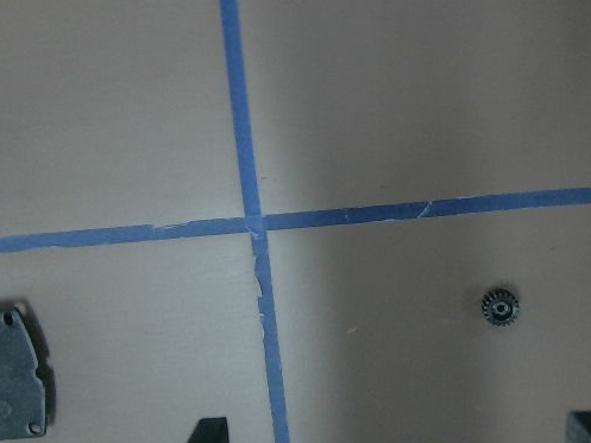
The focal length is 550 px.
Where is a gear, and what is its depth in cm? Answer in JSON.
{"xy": [498, 303], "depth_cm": 33.7}
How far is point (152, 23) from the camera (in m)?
0.312
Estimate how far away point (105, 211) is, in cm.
33.6
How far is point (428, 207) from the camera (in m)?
0.332
